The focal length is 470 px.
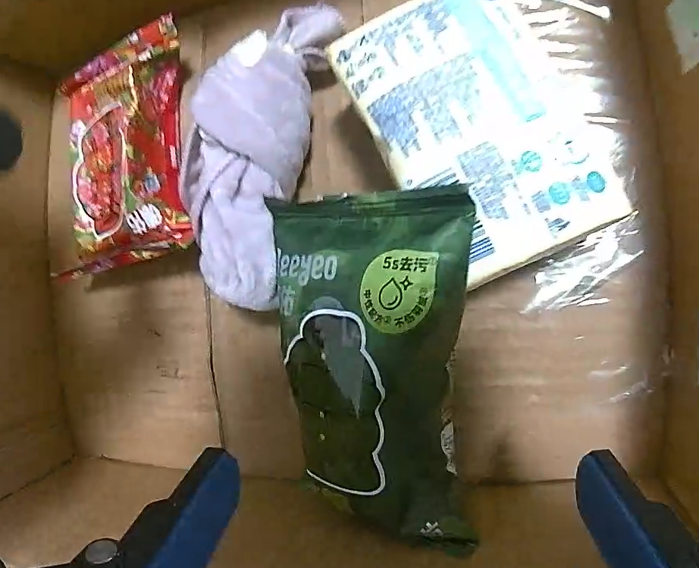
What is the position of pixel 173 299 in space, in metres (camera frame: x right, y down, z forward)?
(-0.079, 0.006, 0.200)

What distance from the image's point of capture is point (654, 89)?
0.142 metres

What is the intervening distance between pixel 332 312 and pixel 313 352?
0.045ft

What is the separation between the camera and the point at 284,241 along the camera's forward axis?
0.471 ft

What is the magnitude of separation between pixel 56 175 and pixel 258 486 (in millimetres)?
198

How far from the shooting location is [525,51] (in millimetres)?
108

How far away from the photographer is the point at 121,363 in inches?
8.28

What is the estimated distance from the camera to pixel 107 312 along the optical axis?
0.695 ft

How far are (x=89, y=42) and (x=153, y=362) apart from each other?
173mm

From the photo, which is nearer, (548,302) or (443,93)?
(443,93)

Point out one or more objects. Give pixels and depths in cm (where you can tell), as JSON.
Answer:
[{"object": "lilac knotted cloth", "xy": [247, 153], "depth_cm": 14.5}, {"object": "green pouch", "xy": [380, 358]}, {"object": "red snack bag", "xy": [130, 153], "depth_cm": 16.7}]

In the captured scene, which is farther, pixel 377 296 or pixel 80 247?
pixel 80 247

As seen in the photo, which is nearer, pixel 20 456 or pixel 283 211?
pixel 283 211

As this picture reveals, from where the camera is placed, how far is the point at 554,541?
0.426ft

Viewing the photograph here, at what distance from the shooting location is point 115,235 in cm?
17.1

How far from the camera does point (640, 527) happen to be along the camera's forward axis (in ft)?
0.219

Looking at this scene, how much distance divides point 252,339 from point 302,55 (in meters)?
0.112

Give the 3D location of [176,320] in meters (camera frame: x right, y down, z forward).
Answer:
(-0.079, 0.015, 0.200)
